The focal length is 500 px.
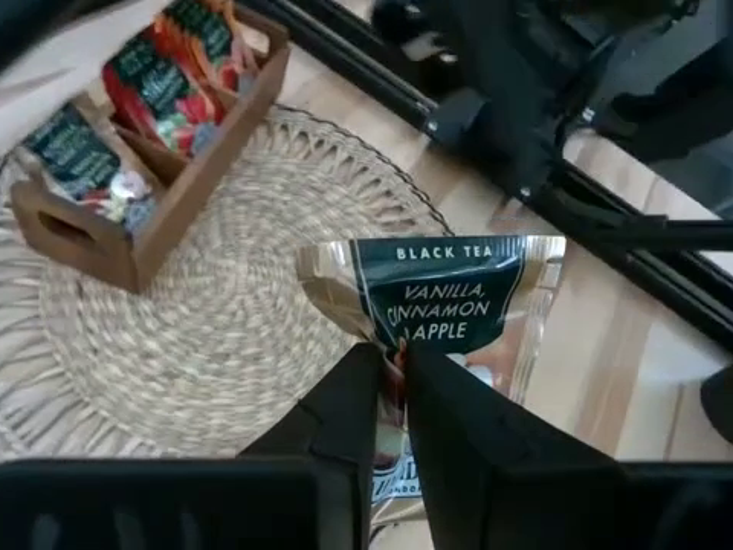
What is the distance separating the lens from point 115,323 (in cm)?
30.4

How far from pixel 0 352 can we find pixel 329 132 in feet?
0.995

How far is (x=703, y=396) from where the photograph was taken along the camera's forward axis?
43.2 cm

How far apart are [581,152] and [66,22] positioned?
1.745ft

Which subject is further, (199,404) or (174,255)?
(174,255)

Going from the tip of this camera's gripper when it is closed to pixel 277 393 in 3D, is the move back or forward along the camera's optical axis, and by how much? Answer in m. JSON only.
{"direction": "forward", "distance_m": 0.205}

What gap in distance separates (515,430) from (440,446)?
14mm

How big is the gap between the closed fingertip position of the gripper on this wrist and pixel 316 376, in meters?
0.228

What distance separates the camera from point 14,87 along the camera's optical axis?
373 mm

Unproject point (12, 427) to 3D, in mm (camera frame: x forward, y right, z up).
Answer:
(258, -192, -83)

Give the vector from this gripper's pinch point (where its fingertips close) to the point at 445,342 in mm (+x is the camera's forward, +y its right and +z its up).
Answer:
(2, 12, 5)

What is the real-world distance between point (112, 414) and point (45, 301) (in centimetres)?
8.5

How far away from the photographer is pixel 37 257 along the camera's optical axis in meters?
0.309

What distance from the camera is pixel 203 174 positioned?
0.341 meters

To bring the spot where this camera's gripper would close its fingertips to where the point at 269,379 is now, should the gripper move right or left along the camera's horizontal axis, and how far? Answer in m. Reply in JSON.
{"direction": "left", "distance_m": 0.069}

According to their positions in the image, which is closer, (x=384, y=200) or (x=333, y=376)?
(x=333, y=376)

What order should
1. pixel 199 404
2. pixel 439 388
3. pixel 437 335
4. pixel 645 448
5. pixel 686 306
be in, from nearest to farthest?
pixel 439 388 < pixel 437 335 < pixel 199 404 < pixel 645 448 < pixel 686 306

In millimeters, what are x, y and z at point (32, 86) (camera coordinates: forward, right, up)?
(378, -264, 149)

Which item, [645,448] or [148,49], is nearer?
[148,49]

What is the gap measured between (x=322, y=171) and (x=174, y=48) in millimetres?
145

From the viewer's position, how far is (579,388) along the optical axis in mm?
398

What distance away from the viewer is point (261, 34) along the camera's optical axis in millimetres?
423

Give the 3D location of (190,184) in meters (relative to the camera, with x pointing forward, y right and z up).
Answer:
(0.319, -0.116, 0.059)

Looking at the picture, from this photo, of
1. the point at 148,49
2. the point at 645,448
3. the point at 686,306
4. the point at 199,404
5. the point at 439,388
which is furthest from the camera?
the point at 686,306

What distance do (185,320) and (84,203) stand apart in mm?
93

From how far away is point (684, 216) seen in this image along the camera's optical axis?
562 millimetres

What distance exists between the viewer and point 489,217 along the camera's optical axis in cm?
46.5
